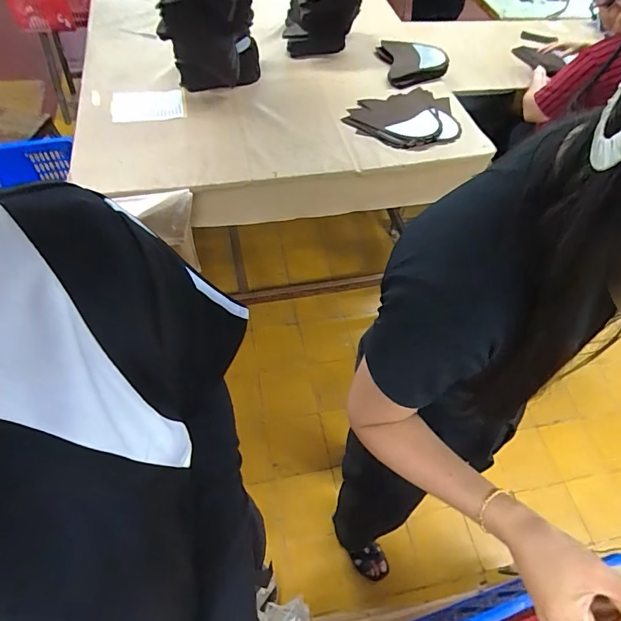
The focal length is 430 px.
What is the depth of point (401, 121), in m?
1.37
